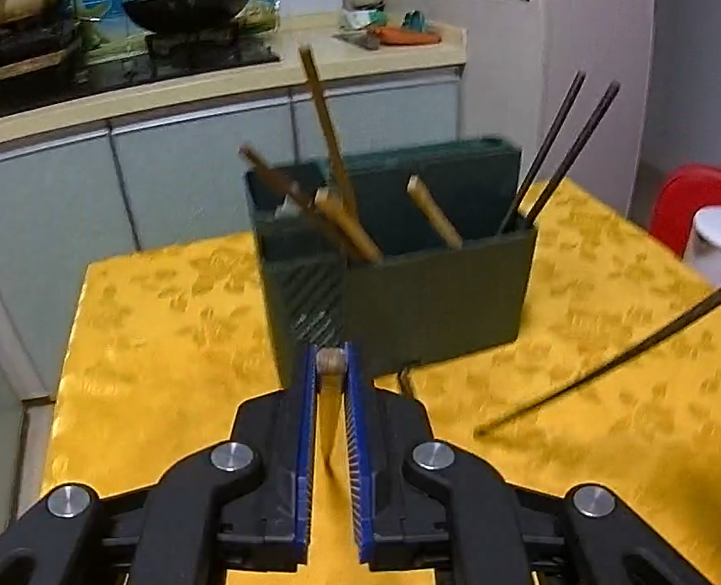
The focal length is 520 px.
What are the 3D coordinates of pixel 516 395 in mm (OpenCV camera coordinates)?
(124, 84, 396)

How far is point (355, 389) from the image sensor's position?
104 mm

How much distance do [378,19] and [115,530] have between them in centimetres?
148.6

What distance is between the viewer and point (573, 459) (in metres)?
0.34

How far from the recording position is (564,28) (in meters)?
0.78

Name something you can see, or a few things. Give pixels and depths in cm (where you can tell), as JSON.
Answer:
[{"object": "dark chopstick", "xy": [623, 358]}, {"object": "dark green utensil holder", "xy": [434, 295], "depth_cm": 38.2}, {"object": "wok", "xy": [191, 6], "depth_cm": 91.8}, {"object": "yellow tablecloth", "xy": [619, 430], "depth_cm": 35.7}, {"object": "white jug", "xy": [720, 245], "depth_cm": 60.1}]

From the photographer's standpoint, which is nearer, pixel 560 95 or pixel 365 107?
pixel 560 95

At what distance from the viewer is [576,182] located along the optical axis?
98.7cm

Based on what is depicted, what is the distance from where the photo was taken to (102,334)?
1.527ft

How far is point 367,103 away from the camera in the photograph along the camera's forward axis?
1031 millimetres

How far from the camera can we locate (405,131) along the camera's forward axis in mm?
1099

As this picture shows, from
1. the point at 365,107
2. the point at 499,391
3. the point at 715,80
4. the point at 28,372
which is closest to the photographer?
the point at 499,391

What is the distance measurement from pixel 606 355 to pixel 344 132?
2.570 feet

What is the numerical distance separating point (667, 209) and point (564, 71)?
31.6 cm

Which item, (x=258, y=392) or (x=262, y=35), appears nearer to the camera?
(x=258, y=392)

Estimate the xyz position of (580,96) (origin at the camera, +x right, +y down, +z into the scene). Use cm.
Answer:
(42.7, -36.1, 87.4)

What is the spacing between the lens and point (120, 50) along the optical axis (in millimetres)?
1226

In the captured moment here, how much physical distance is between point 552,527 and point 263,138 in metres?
1.01
